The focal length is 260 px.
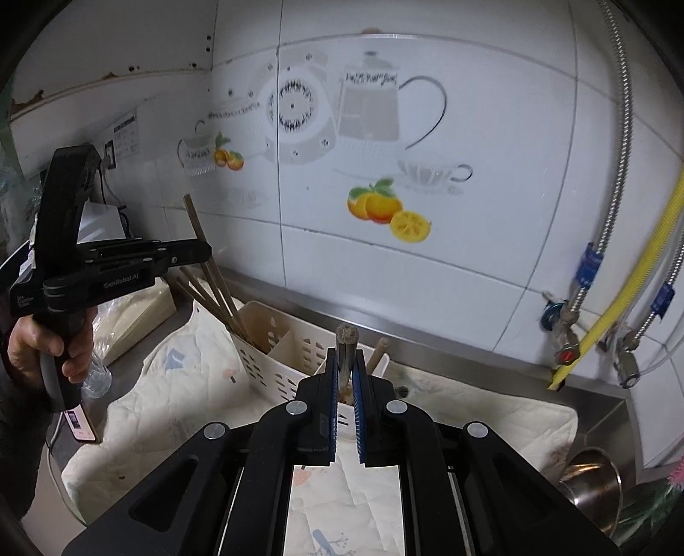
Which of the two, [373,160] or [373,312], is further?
[373,312]

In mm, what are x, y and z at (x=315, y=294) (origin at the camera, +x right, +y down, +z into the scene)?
(-39, 6, 401)

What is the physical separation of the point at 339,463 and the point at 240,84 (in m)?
0.52

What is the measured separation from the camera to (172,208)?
17.51 inches

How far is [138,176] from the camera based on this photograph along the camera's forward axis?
1.451 ft

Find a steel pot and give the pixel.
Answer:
(594, 479)

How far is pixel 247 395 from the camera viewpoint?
0.37 meters

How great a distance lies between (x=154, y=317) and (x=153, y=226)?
22.8cm

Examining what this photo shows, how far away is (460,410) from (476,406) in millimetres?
25

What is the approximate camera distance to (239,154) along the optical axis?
315 mm

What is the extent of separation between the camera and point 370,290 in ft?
1.16

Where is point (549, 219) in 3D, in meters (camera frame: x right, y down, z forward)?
(0.216, -0.075, 0.203)

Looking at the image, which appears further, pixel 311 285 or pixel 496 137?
pixel 311 285

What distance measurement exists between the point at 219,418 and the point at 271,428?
35.0 centimetres

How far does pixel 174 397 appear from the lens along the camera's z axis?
348mm

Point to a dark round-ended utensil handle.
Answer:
(346, 338)

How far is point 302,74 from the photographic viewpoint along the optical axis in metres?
0.22

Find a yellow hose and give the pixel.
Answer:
(607, 317)

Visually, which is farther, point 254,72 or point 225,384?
point 225,384

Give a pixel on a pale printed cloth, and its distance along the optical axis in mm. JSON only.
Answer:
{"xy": [171, 385], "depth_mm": 365}

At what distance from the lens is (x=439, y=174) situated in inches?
9.26
